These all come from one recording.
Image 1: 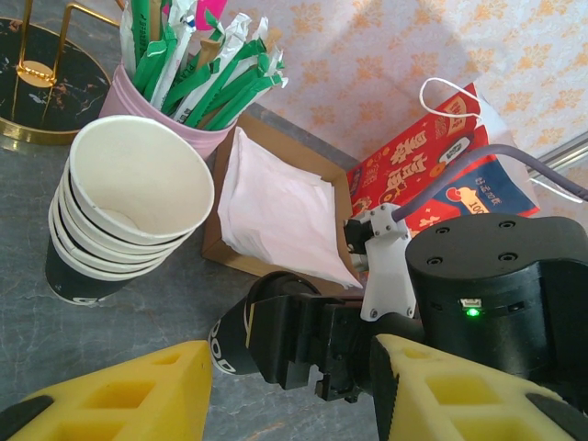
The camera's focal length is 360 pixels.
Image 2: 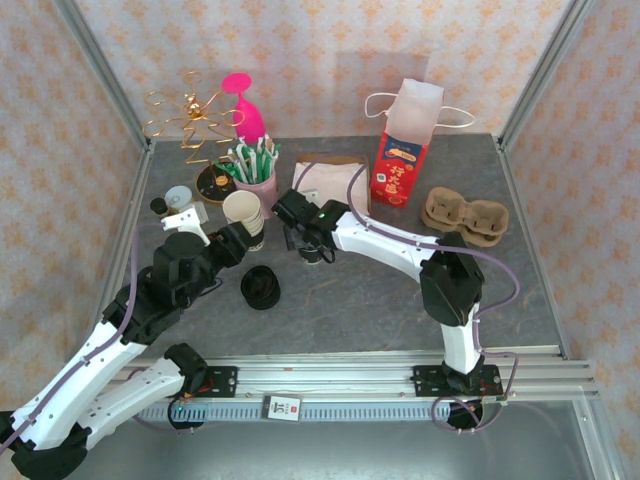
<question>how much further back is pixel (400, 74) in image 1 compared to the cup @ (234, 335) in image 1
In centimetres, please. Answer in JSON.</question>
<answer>{"answer_cm": 31.7}</answer>
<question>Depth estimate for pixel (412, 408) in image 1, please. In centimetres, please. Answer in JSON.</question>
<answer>{"answer_cm": 6.1}</answer>
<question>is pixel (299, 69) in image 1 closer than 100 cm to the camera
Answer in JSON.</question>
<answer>{"answer": true}</answer>
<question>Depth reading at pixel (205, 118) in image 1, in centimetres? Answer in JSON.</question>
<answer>{"answer_cm": 32.9}</answer>
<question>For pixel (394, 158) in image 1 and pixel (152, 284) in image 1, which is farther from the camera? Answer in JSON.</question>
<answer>{"answer": "pixel (394, 158) in image 1"}</answer>
